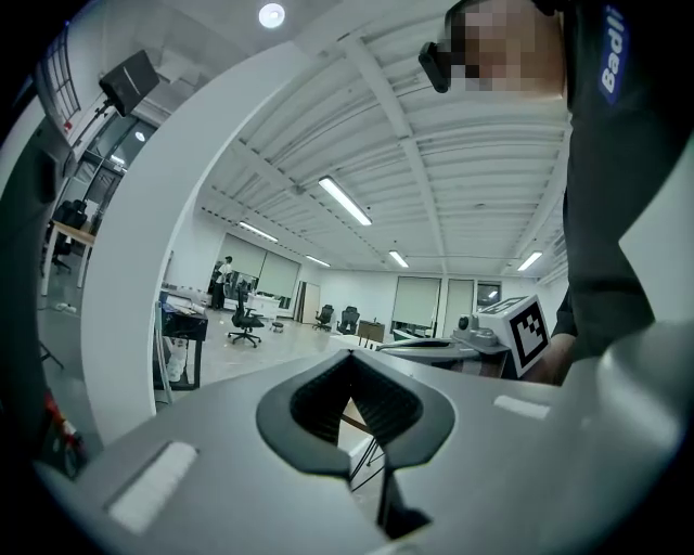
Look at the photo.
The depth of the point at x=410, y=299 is 15.8 ft.
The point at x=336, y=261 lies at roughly 17.2 ft from the camera.
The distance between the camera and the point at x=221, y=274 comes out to 13.7 ft.
